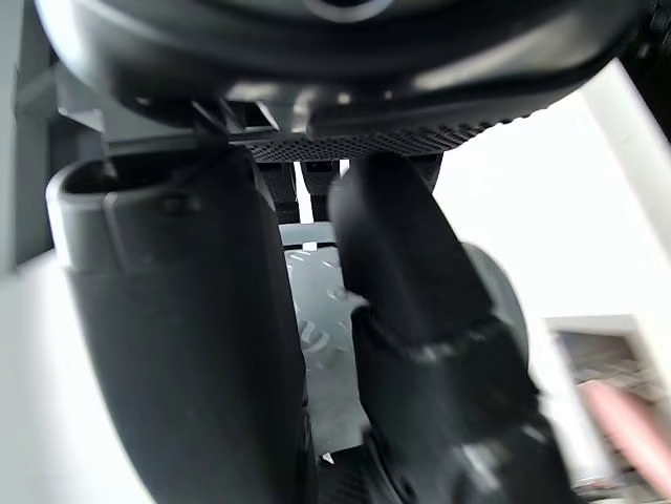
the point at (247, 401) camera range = 5 centimeters
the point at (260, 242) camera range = 5 centimeters
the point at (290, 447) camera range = 6 centimeters
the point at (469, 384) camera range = 4 centimeters
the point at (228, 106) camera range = 5 centimeters
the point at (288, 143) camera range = 8 centimeters
